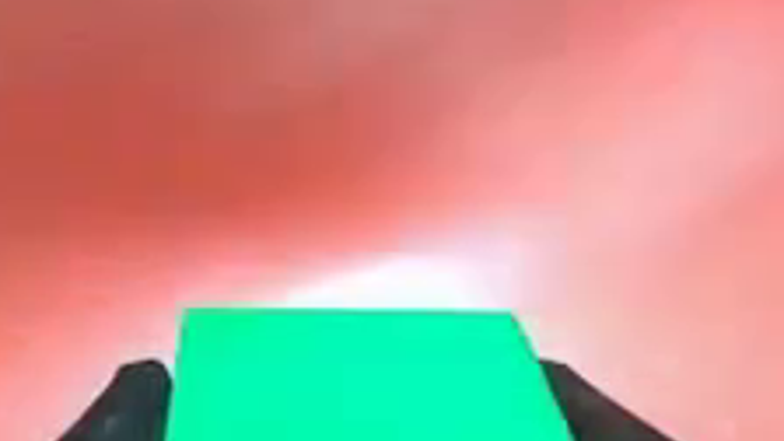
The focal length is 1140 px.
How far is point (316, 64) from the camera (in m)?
0.173
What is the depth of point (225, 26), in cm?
17.0
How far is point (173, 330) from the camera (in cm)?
18.0
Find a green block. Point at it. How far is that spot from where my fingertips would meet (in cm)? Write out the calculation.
Where the fingertips would meet: pixel (346, 419), depth ≈ 11.0 cm
Green block: pixel (365, 425), depth ≈ 9.0 cm
Forward = object depth - fingertip depth = 9.0 - 11.0 = -2.0 cm
Right of the fingertips ≈ 0.0 cm
Down from the fingertips ≈ -0.3 cm
Distance = √(forward² + right² + down²) = √((-2.0)² + 0.0² + (-0.3)²) = 2.0 cm
